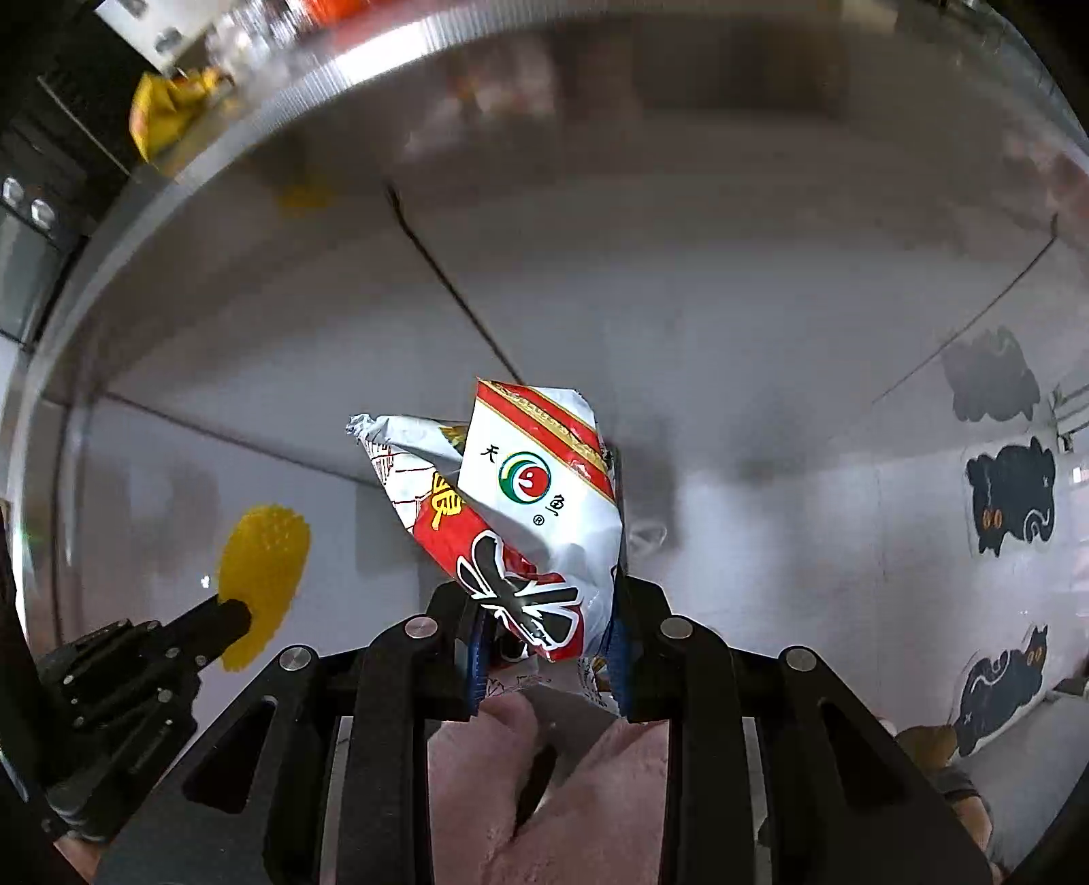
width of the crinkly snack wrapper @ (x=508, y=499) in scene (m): 0.041
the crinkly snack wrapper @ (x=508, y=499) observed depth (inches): 3.4
